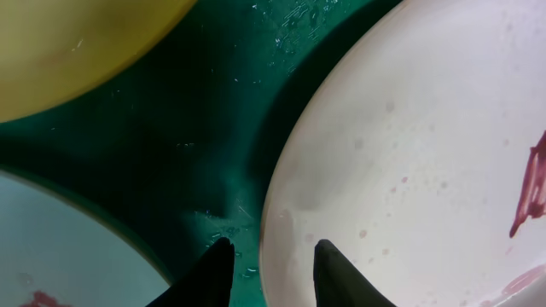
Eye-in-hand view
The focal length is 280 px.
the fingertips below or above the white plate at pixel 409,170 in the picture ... Below.
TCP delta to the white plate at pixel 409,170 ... Right 2.2 inches, up 0.7 inches, forward 1.0 inches.
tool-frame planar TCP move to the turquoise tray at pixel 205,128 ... Left 0.9 inches, up 1.5 inches.
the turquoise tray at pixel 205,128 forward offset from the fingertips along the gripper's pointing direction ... 0.7 inches.
